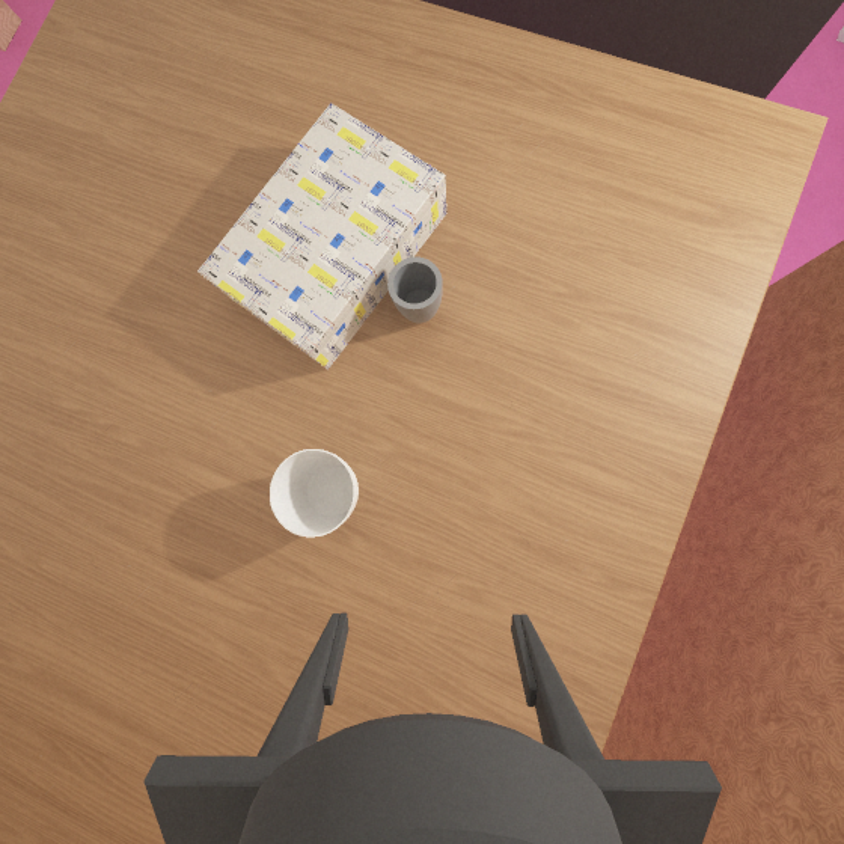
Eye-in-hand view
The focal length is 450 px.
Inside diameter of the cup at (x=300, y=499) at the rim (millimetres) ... 65 millimetres
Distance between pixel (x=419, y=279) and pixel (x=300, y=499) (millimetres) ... 220 millimetres
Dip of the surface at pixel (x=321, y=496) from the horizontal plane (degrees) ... 0°
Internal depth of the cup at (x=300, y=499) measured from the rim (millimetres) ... 55 millimetres
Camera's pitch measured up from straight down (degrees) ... 8°
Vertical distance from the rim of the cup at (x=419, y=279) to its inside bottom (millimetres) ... 44 millimetres
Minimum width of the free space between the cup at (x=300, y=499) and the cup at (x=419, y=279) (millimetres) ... 132 millimetres
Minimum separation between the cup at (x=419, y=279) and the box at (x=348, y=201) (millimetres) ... 11 millimetres
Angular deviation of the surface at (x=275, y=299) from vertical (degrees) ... 90°
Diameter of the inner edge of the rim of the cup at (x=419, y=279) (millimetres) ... 36 millimetres
